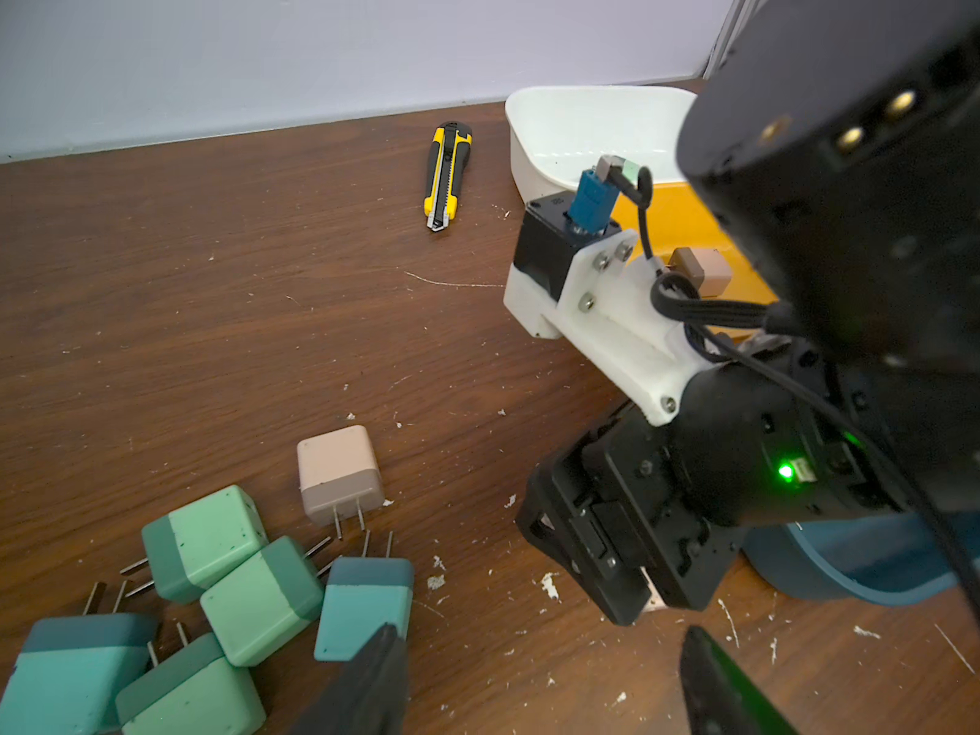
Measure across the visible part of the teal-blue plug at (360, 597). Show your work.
Real size ≈ 4.3 cm
Edge pixels: (324, 592), (410, 605)
Size in pixels = √((410 - 324)² + (605 - 592)²) = 87 px
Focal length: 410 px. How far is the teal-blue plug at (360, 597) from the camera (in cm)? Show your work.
Distance from the camera = focal length · real size / size in pixels = 410 · 4.3 / 87 = 20.3 cm
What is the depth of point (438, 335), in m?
0.33
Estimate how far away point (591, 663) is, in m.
0.23
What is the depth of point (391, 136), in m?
0.46
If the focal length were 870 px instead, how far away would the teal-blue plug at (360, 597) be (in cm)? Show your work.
Distance from the camera = focal length · real size / size in pixels = 870 · 4.3 / 87 = 43.0 cm
